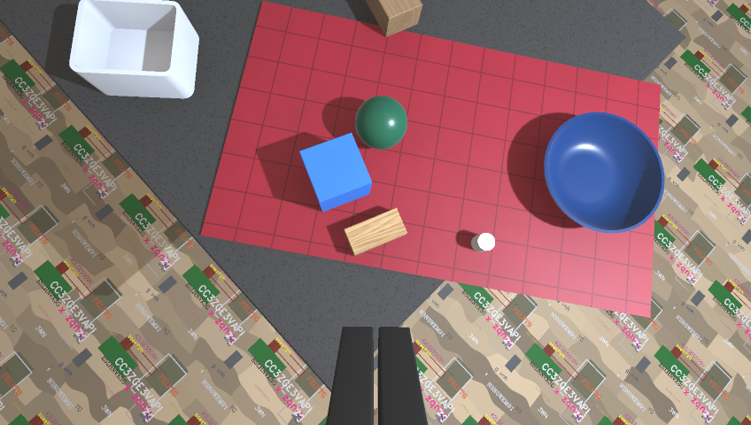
In the plane perpendicular to the gripper's axis, the tool must move to align with the block at (395, 14) by 22 millimeters to the right and 79 millimeters up.
With respect to the gripper tips, the lateral displacement of the tray at (135, 48) is 246 millimeters to the left.
Measured from the fingertips, the cap at (483, 242) is 272 millimeters away.
Distance from the fingertips to the block at (375, 231): 248 millimeters.
